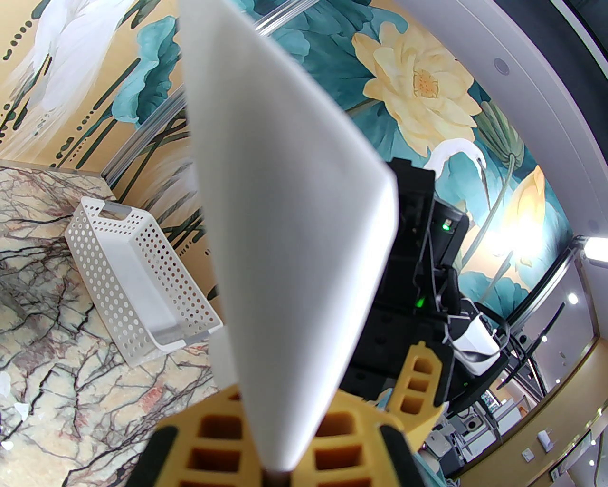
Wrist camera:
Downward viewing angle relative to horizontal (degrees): 6
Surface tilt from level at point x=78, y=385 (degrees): 0
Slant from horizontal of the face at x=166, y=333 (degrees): 2
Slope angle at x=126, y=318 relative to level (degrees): 85
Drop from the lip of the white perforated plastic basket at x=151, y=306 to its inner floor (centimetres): 8.0
